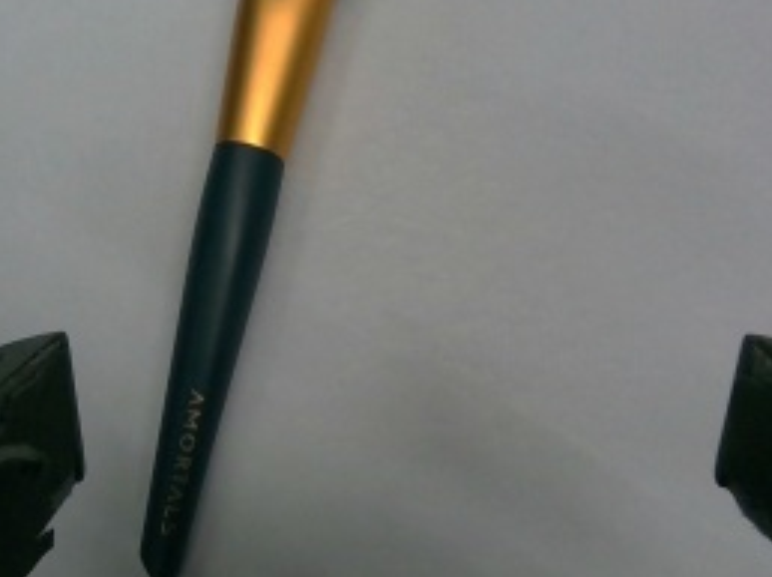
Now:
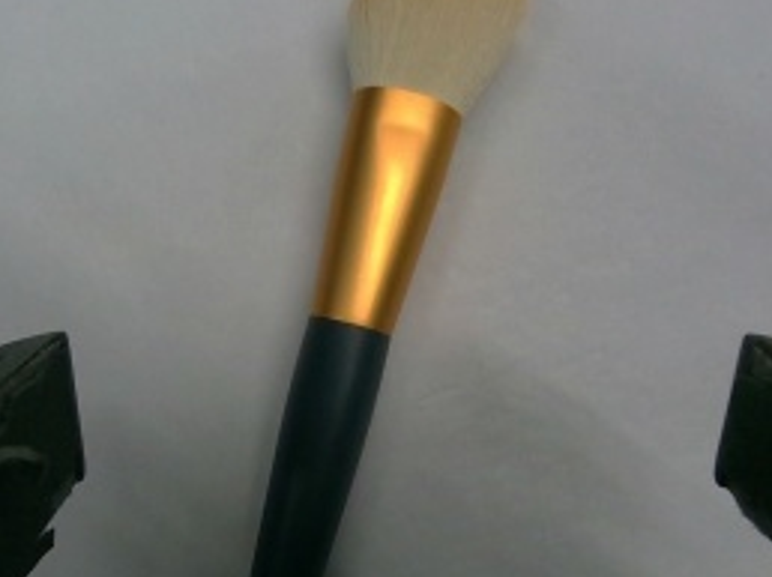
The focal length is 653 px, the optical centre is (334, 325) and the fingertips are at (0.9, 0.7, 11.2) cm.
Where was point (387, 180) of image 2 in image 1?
[272, 28]
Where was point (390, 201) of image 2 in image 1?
[276, 45]
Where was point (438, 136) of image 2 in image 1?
out of view
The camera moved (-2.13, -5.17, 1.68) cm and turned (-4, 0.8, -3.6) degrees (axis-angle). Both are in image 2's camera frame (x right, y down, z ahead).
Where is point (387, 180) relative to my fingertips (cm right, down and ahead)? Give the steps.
Same point in image 1: (272, 28)
Lens distortion: small
With the camera's turn undone = (272, 28) rotated by (4, -0.8, 3.6) degrees = (281, -33)
Parallax in y = -33 - 180 = -213 px
Pixels from centre = -33 - 325 = -358 px
Depth = (focal length · move down - pixels from centre · move ahead) / parallax = (653 · (-5.17) - (-358) · 1.68) / (-213) = (-3376.01 - (-601.44)) / (-213) = -2774.57 / (-213) = 13.0 cm
Right of the camera = (x - centre x) · depth / focal length = (387 - 334) · 13.0 / 653 = 1.1 cm
Down from the camera = (y - centre y) · depth / focal length = (180 - 325) · 13.0 / 653 = -2.9 cm
From the fingertips = (right, down, depth) - fingertips = (1.1, -2.9, 13.0) - (0.9, 0.7, 11.2) = (0.2, -3.6, 1.8) cm
Between the fingers? no
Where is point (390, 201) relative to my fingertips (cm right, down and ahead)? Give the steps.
Same point in image 1: (276, 45)
Lens distortion: small
With the camera's turn undone = (276, 45) rotated by (4, -0.8, 3.6) degrees = (284, -15)
Parallax in y = -15 - 201 = -216 px
Pixels from centre = -15 - 325 = -340 px
Depth = (focal length · move down - pixels from centre · move ahead) / parallax = (653 · (-5.17) - (-340) · 1.68) / (-216) = (-3376.01 - (-571.2)) / (-216) = -2804.81 / (-216) = 13.0 cm
Right of the camera = (x - centre x) · depth / focal length = (390 - 334) · 13.0 / 653 = 1.1 cm
Down from the camera = (y - centre y) · depth / focal length = (201 - 325) · 13.0 / 653 = -2.5 cm
From the fingertips = (right, down, depth) - fingertips = (1.1, -2.5, 13.0) - (0.9, 0.7, 11.2) = (0.2, -3.2, 1.8) cm
Between the fingers? no
